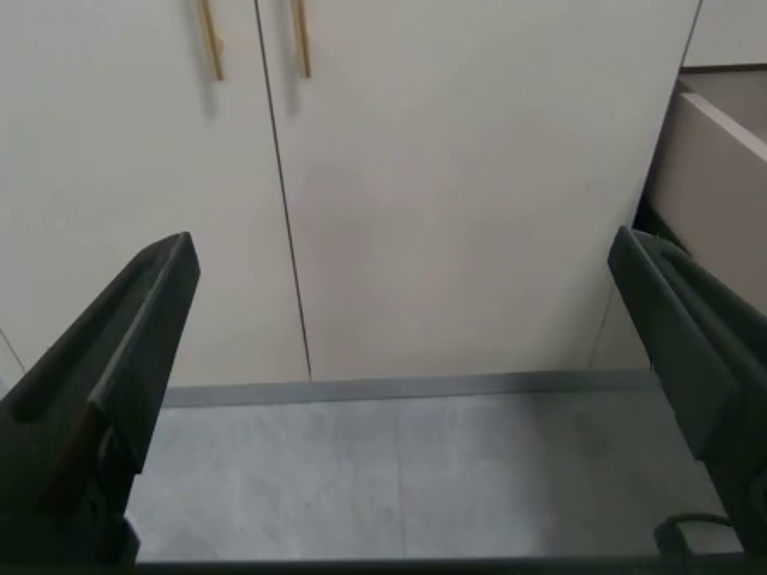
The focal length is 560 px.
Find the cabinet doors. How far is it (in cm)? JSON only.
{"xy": [385, 162], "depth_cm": 61.2}
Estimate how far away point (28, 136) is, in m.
0.584
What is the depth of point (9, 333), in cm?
75.4
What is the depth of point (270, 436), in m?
0.889
